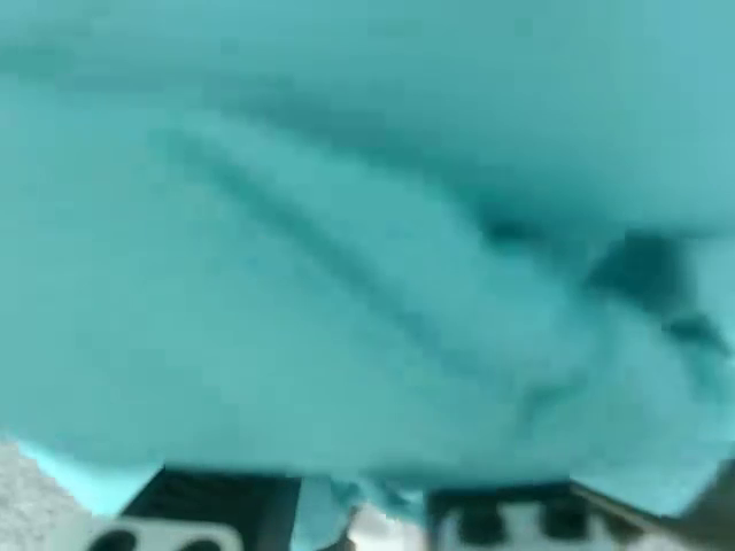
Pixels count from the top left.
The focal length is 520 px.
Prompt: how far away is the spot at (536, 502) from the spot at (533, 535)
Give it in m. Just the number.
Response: 0.007

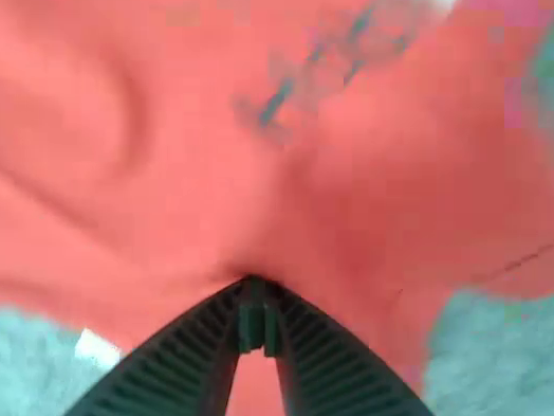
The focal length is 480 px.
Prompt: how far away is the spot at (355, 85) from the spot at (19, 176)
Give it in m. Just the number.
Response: 0.100

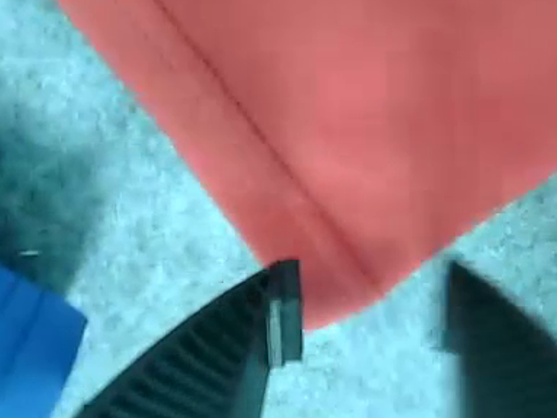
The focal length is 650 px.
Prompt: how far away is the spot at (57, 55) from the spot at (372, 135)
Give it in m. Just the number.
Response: 0.069

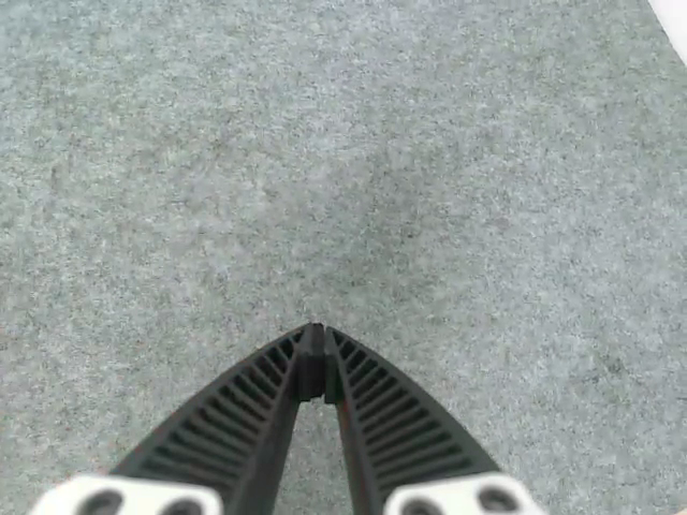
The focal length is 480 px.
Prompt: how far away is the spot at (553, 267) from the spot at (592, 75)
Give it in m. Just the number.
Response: 0.177

